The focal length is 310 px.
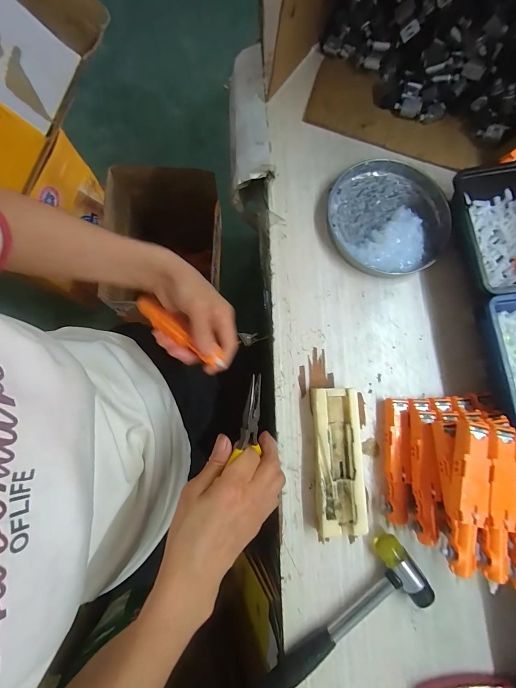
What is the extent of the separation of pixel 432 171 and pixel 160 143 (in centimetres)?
111.9

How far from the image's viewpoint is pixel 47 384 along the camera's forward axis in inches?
7.93

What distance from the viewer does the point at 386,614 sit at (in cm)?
29.0

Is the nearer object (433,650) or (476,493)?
(476,493)

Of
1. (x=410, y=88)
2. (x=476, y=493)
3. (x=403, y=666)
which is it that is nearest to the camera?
(x=476, y=493)

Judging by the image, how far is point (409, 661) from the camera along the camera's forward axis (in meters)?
0.29

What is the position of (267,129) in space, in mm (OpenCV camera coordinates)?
(12, -271, 385)

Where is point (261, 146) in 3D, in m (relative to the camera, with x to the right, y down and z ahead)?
(0.004, -0.248, 0.382)

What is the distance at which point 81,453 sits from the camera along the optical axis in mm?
216

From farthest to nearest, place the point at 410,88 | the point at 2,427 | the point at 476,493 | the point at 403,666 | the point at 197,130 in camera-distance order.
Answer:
the point at 197,130
the point at 410,88
the point at 403,666
the point at 476,493
the point at 2,427

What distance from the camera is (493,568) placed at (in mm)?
242

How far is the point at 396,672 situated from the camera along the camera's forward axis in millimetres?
288

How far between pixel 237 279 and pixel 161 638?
764 millimetres

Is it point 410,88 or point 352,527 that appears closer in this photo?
point 352,527

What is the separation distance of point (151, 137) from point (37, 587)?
53.89 inches

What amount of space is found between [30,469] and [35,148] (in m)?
0.47

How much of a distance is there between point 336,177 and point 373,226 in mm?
76

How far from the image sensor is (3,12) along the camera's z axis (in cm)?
33.7

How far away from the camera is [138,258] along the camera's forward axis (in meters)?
0.31

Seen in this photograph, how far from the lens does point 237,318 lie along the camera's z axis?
0.87 m

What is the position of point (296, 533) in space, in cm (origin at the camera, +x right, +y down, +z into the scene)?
(3.9, 19.0, 30.7)

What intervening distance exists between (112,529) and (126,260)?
267 mm
